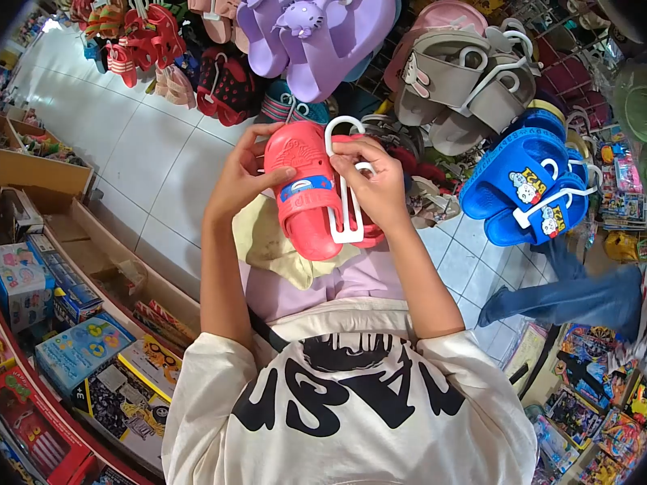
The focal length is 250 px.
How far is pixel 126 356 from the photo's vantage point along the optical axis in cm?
30.1

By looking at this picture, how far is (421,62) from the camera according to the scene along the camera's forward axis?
21.7 centimetres

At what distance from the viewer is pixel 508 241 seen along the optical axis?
36.1 centimetres

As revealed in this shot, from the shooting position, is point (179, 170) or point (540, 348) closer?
point (179, 170)

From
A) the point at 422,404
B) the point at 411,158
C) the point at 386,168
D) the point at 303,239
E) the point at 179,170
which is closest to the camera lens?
the point at 422,404

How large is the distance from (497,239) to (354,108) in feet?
1.743

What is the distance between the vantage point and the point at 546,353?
3.590ft

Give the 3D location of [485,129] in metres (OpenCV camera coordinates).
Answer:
(0.253, -0.179, 0.299)

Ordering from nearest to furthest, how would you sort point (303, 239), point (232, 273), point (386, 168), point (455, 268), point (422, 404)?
point (422, 404), point (386, 168), point (232, 273), point (303, 239), point (455, 268)

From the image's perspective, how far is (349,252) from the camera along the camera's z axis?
40.1cm

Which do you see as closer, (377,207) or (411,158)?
(377,207)

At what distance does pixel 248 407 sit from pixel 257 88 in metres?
0.719

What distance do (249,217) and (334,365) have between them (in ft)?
0.826

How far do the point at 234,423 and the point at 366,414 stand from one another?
0.399 ft

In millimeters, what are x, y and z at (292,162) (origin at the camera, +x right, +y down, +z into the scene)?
(-35, -89, 266)

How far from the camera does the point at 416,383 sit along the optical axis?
8.05 inches

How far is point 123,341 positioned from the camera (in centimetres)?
36.1

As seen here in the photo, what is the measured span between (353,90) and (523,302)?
3.759 ft

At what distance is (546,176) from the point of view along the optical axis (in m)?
0.228

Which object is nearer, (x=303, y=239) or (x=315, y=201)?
(x=315, y=201)

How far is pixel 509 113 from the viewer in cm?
22.5

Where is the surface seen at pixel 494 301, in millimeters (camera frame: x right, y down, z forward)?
(861, 290, 1010)

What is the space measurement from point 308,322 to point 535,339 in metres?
1.696
